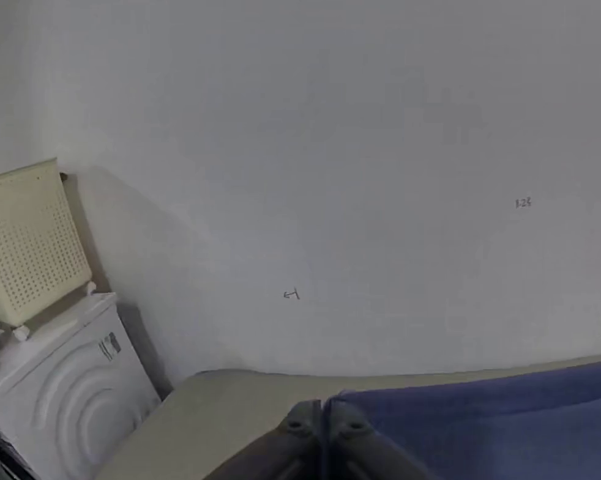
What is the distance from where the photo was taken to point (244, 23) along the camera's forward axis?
0.776 m

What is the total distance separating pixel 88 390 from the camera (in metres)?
0.870

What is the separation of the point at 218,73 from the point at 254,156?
9.67 inches

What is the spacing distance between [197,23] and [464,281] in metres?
0.989

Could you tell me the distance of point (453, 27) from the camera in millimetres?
651

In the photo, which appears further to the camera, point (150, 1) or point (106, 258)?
point (106, 258)

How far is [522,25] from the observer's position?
59.7cm

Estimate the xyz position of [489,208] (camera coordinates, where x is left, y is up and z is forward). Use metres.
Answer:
(-0.454, 0.081, 0.756)

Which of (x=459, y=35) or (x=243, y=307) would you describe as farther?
(x=243, y=307)

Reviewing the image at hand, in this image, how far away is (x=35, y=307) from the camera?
875 millimetres

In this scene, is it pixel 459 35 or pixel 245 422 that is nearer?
pixel 459 35

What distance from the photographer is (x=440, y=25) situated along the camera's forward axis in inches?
25.88

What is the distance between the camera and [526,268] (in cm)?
76.7

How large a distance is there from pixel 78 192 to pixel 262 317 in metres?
0.817

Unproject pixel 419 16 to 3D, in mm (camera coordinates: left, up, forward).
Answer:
(-262, 520, 665)

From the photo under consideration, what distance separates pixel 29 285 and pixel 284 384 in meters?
0.863

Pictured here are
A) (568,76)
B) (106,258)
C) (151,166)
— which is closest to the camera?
(568,76)

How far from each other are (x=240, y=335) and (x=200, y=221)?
1.270 feet

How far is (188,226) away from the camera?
1.013 meters

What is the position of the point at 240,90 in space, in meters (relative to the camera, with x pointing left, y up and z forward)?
(0.158, 0.386, 0.838)

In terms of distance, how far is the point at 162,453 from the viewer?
0.763 metres

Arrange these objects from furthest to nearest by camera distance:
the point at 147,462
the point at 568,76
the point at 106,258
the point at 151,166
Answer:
the point at 106,258
the point at 151,166
the point at 147,462
the point at 568,76

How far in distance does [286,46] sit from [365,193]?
41.6cm
